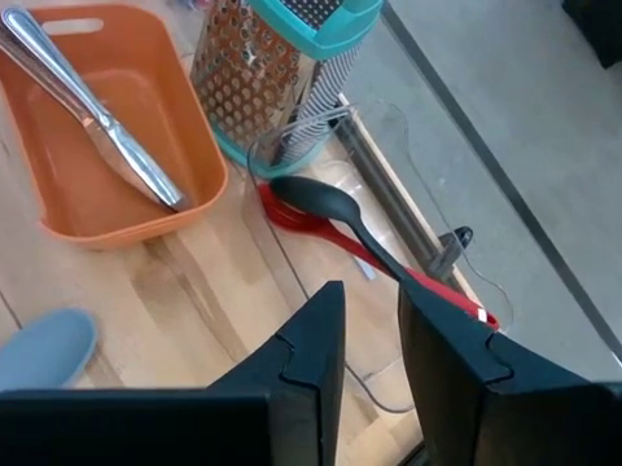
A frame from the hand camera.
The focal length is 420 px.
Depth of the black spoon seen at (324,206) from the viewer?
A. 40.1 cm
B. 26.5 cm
A
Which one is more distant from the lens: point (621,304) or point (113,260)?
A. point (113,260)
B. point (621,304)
B
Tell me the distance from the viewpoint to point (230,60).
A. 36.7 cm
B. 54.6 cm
A
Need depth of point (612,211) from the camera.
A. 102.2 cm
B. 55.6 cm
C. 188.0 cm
C
